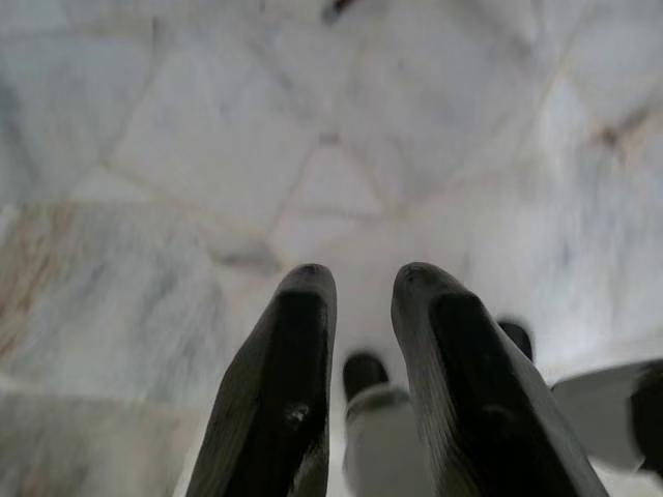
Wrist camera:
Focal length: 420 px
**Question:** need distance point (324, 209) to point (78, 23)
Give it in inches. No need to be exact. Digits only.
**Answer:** 26

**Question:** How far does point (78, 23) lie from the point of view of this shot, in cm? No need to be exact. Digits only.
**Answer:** 86

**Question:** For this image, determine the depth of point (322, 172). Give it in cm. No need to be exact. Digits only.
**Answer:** 72

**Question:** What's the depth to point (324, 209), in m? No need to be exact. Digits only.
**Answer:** 0.71

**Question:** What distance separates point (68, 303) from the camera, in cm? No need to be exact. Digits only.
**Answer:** 71

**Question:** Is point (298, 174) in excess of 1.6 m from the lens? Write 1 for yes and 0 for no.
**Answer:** 0

